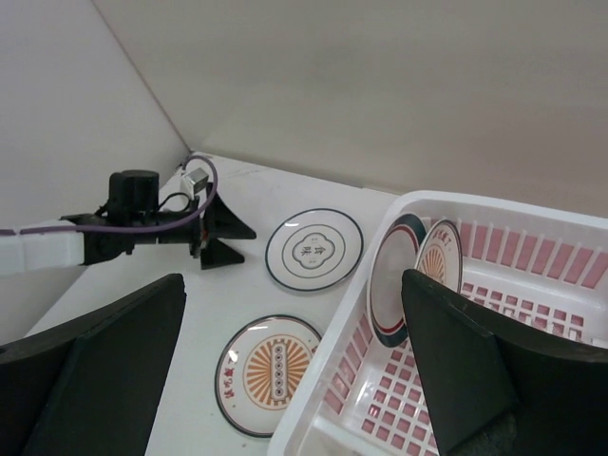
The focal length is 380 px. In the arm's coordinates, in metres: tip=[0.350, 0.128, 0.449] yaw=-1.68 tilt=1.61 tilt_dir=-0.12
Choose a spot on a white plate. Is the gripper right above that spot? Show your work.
White plate: at (395, 254)
Spot straight below the gripper: below the image
Error right in the image ≈ 0.059 m
Error up in the image ≈ 0.224 m
Image right, in the arm's axes = (cos(yaw), sin(yaw)) = (cos(-1.68), sin(-1.68)) = (-0.109, -0.994)
Image up, in the arm's axes = (-sin(yaw), cos(yaw)) = (0.994, -0.109)
Move = error right * image right + error up * image up = 0.059 * (-0.109, -0.994) + 0.224 * (0.994, -0.109) = (0.216, -0.083) m
Target = tip + move = (0.350, 0.128) + (0.216, -0.083) = (0.566, 0.045) m
Length of the move = sqrt(0.216^2 + (-0.083)^2) = 0.231 m
Lined up (within 0.02 m)? 0.231 >= 0.02, so no
